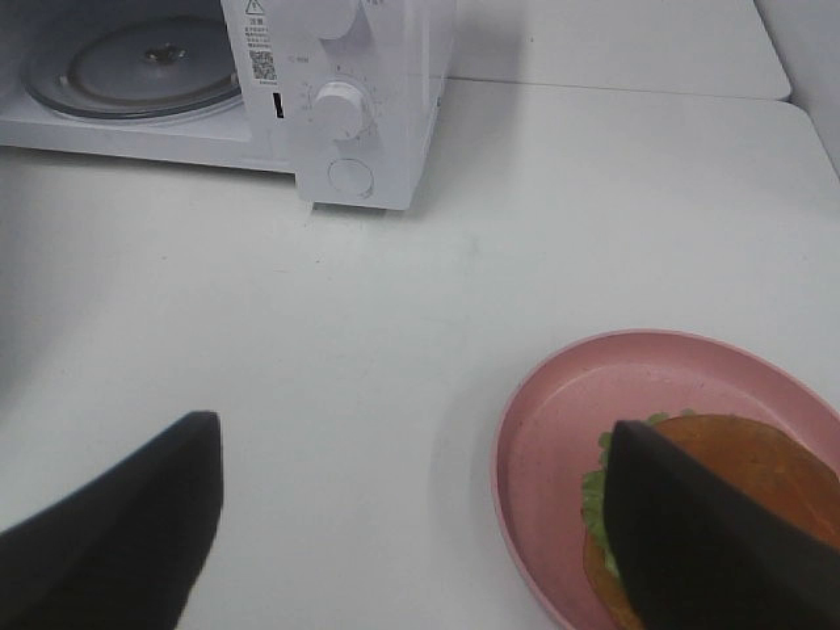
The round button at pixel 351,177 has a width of 34 mm.
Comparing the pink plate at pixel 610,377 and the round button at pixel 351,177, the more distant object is the round button.
